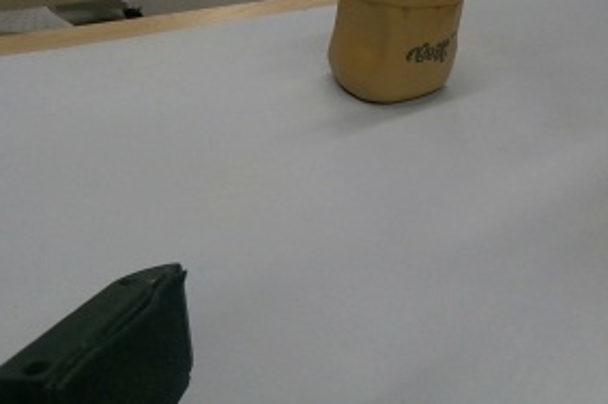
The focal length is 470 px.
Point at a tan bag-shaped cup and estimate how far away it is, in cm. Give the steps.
Position in the image: (392, 54)
Edge pixels: (329, 49), (456, 49)
Apparent size = 456 − 329 = 127 px
True size ≈ 8.2 cm
Depth = focal length × true size / apparent size = 470 × 8.2 / 127 = 30.3 cm
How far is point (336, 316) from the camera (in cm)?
18.1
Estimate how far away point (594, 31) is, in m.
0.444
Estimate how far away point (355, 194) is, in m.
0.236
